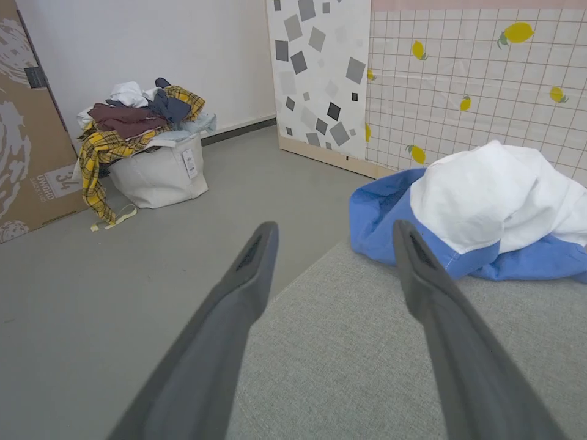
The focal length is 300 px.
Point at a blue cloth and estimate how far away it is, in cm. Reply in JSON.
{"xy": [553, 258], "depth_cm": 28.7}
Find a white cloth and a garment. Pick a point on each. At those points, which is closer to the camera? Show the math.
White cloth: at (126, 92), depth ≈ 104.2 cm
Garment: at (502, 214), depth ≈ 25.4 cm
Depths: 25.4 < 104.2
Closer to the camera: garment
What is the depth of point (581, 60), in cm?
74.1
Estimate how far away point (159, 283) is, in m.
0.855
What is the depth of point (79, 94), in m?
1.268
